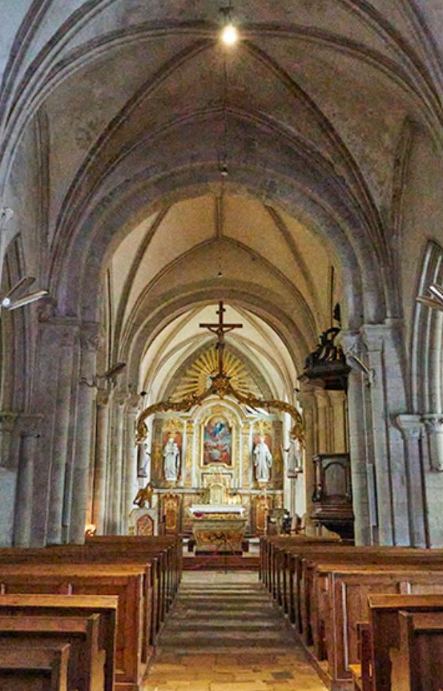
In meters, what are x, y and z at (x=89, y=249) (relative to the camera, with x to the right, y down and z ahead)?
(-2.55, -1.85, 12.90)

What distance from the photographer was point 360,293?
13010 mm

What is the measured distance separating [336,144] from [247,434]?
2076 cm

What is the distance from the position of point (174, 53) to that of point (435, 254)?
5681mm

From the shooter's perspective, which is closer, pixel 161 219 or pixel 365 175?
pixel 365 175

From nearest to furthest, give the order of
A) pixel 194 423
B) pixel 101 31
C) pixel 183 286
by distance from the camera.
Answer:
pixel 101 31 → pixel 183 286 → pixel 194 423

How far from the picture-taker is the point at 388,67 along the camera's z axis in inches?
381

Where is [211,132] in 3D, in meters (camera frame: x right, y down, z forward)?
(-0.19, -4.31, 13.49)

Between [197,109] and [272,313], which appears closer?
[197,109]

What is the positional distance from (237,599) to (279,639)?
3469mm

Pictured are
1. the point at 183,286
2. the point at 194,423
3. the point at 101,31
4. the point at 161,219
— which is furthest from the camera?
the point at 194,423

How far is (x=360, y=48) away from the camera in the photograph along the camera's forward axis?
988 centimetres

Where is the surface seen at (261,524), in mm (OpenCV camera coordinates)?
(1770, 7908, 29786)

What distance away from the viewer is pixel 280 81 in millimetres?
12021

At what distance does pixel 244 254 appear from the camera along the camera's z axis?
19.3 meters

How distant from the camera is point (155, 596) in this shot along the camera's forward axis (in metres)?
7.25

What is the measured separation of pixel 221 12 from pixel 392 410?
7.27 meters

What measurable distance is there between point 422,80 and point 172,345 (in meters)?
20.0

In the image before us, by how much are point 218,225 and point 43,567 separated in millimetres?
13284

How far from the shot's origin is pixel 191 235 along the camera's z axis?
1833 cm

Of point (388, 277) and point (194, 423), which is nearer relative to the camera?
point (388, 277)

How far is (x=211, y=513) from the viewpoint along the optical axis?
25388mm

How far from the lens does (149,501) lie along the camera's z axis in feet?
87.8
